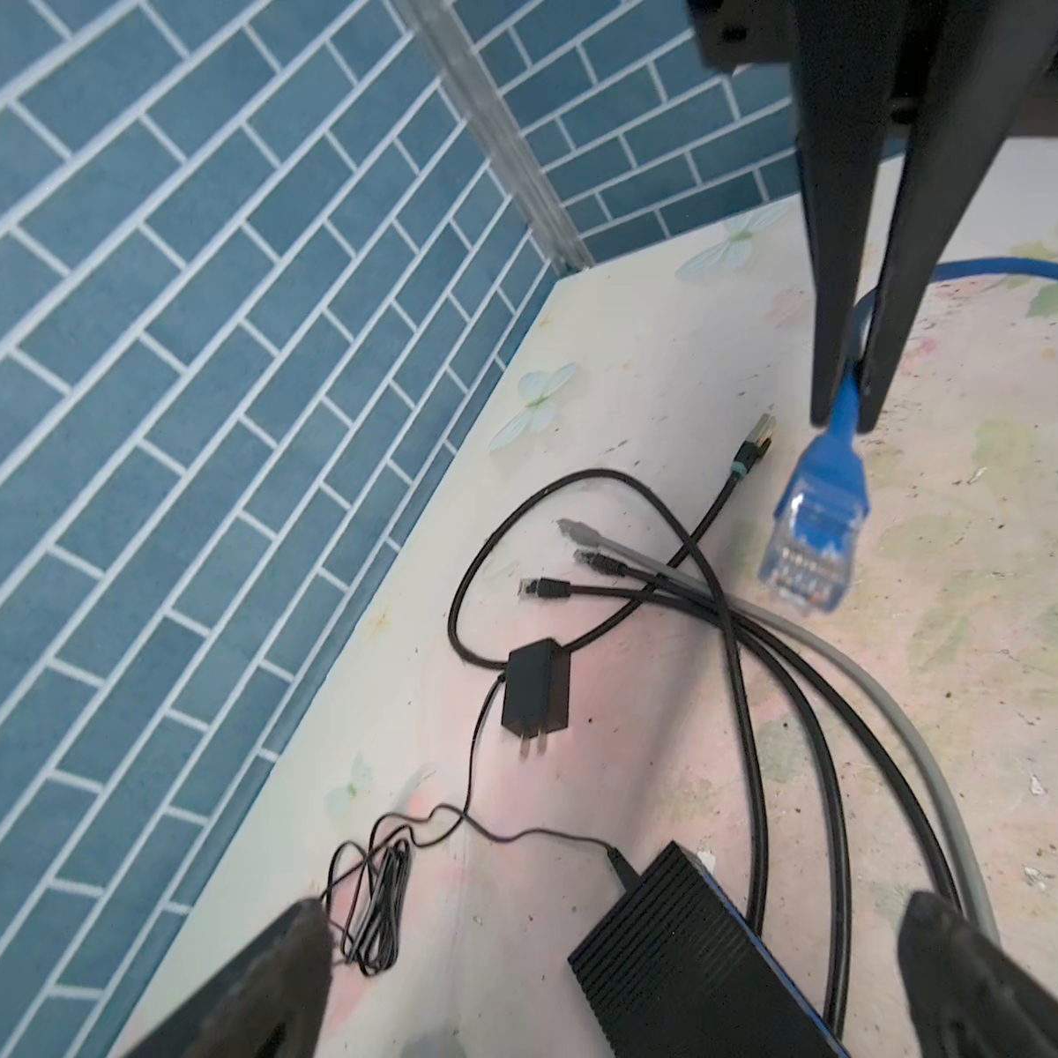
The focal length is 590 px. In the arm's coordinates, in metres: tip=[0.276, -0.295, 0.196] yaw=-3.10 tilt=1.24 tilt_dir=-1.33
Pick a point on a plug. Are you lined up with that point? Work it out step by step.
Plug: at (817, 523)
Spot straight below the gripper: (864, 1040)
Gap right in the image ~ 0.049 m (measured parallel to the ground, though from here the point appears left of the landing spot)
Gap up in the image ~ 0.043 m
Image right, in the arm's axes = (cos(yaw), sin(yaw)) = (cos(-3.10), sin(-3.10)) = (-0.999, -0.042)
Image up, in the arm's axes = (-sin(yaw), cos(yaw)) = (0.042, -0.999)
Move = gap right * image right + gap up * image up = 0.049 * (-0.999, -0.042) + 0.043 * (0.042, -0.999) = (-0.047, -0.045) m
New position = tip + move = (0.276, -0.295) + (-0.047, -0.045) = (0.229, -0.340) m
Length of the move = sqrt((-0.047)**2 + (-0.045)**2) = 0.065 m
Lined up (within 0.02 m)? 0.065 >= 0.02, so no
